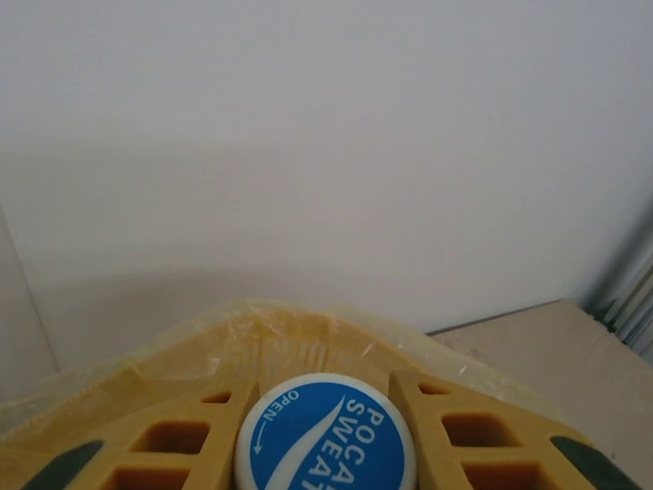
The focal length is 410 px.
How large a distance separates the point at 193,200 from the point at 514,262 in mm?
518

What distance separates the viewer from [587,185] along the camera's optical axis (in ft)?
2.048

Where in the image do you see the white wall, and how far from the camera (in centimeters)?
[324,125], 39.9 centimeters

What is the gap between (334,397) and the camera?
0.078 meters

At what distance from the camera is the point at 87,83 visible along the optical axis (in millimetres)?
304

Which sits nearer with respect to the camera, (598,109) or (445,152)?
(445,152)

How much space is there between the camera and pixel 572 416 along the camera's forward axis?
589 millimetres

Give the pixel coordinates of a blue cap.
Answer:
[324,442]

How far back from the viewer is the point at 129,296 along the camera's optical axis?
0.430 m

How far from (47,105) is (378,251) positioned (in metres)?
0.378

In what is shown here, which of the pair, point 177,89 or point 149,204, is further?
point 149,204

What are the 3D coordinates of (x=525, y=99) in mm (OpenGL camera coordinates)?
(230, 169, -477)

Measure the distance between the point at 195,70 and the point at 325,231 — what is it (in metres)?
0.223

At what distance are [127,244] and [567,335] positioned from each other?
2.349 ft

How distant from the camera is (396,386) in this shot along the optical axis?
7.9 centimetres

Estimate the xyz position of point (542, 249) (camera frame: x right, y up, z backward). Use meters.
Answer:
(0.354, -0.008, -0.679)

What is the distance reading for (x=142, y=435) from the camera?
65 millimetres

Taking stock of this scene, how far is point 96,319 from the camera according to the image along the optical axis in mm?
431

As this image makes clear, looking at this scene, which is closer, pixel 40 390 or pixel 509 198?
pixel 40 390
